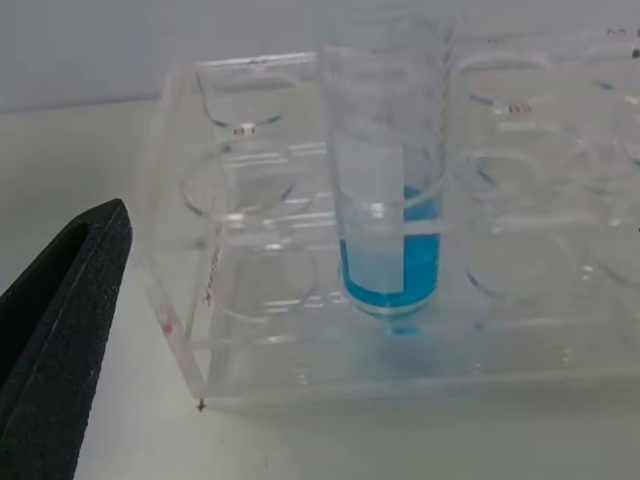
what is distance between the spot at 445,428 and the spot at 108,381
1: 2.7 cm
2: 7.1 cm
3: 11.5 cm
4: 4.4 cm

3: 11.5 cm

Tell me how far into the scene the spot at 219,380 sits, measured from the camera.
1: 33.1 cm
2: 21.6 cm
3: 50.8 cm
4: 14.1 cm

2: 21.6 cm

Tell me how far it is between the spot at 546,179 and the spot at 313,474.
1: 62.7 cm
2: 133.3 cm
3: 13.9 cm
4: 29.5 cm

3: 13.9 cm

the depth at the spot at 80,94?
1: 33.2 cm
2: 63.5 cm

1: 33.2 cm

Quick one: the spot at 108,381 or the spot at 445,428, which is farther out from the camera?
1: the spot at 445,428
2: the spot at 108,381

2: the spot at 108,381

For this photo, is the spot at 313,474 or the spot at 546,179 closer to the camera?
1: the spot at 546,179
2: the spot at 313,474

2: the spot at 313,474

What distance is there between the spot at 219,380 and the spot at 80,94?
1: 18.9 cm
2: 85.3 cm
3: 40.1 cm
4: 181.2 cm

1: 18.9 cm

